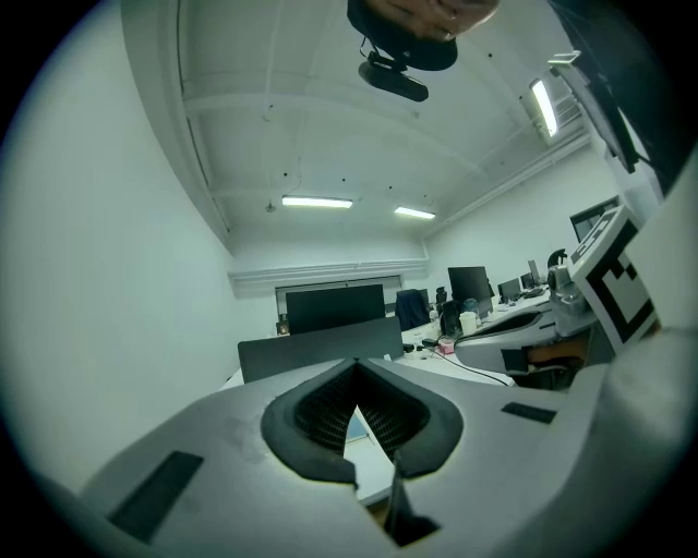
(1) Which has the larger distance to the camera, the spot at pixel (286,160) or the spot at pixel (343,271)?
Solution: spot at pixel (343,271)
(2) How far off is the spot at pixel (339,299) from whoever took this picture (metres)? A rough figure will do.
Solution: 0.9
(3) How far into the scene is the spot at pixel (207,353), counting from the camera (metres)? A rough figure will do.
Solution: 1.4
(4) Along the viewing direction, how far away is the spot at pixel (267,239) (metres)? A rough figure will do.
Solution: 3.4
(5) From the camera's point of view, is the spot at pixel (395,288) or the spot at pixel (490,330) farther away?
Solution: spot at pixel (395,288)
